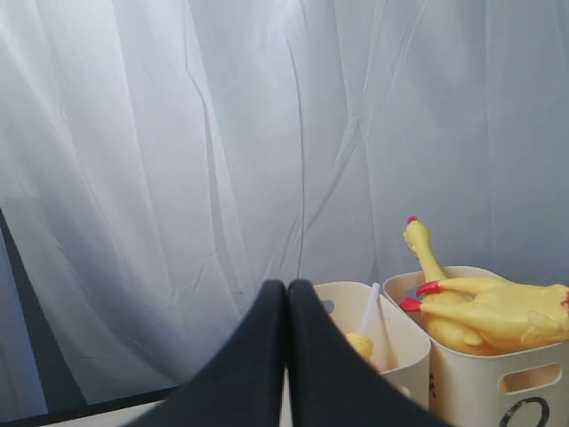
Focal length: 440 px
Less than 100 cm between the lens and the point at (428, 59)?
Yes.
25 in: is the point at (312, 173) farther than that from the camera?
Yes.
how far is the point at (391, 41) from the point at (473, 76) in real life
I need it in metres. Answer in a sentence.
The segment joining the point at (473, 76) and the point at (391, 41) has a length of 0.180 m.
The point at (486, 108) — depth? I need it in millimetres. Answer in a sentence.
The point at (486, 108) lies at roughly 864 mm from the camera.
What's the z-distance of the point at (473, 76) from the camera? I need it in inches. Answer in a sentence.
The depth of the point at (473, 76) is 33.3 in.
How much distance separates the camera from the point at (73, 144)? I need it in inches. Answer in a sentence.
The distance from the camera to the point at (73, 144) is 30.7 in.
